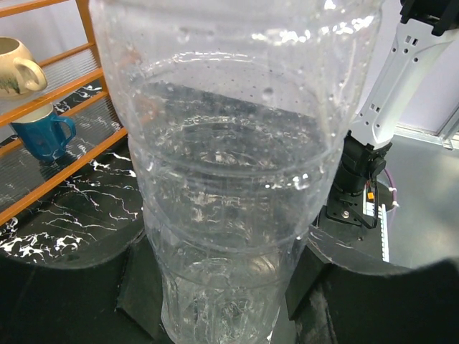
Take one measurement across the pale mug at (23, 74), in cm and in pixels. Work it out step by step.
Real size ≈ 8.5 cm
Edge pixels: (23, 44), (23, 95)
Size in the image = 95 − 44 = 51 px
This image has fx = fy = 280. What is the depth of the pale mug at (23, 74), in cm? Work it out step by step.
Distance = focal length × real size / size in the image = 280 × 8.5 / 51 = 46.7 cm
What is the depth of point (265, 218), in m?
0.09
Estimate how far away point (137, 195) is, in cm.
57.0
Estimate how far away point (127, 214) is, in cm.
53.5
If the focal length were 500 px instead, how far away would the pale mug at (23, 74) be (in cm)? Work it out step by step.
Distance = focal length × real size / size in the image = 500 × 8.5 / 51 = 83.3 cm
